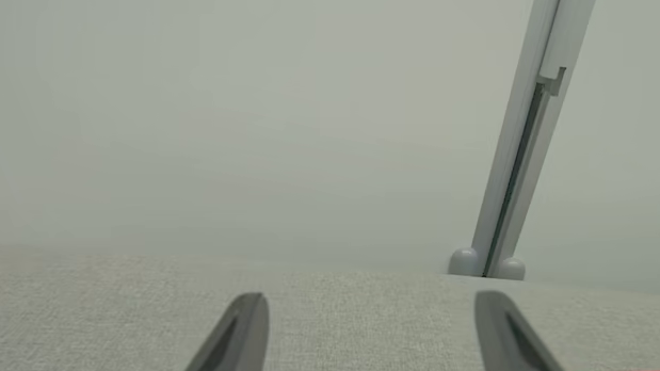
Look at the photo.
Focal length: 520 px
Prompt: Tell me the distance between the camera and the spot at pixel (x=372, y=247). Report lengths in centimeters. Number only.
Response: 75.8

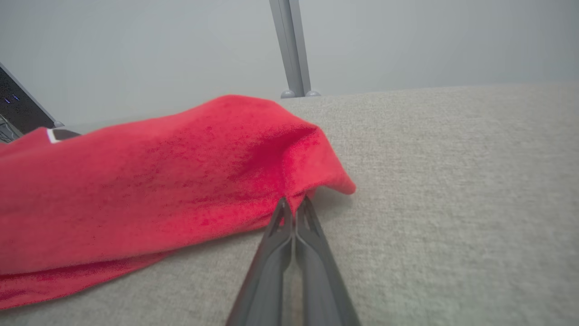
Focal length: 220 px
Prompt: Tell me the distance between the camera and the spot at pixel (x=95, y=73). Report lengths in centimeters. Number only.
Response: 66.5

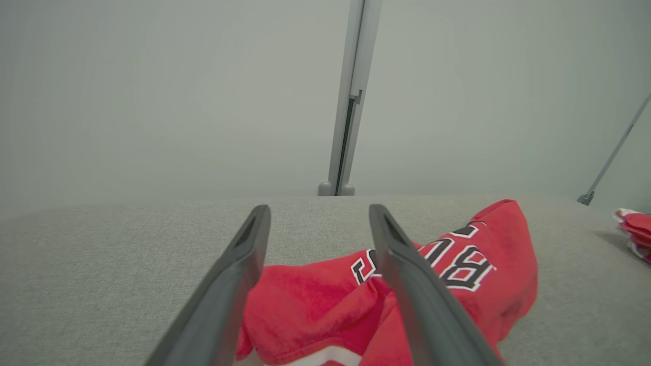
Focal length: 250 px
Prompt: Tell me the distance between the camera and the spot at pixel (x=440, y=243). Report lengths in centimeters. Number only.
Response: 20.7

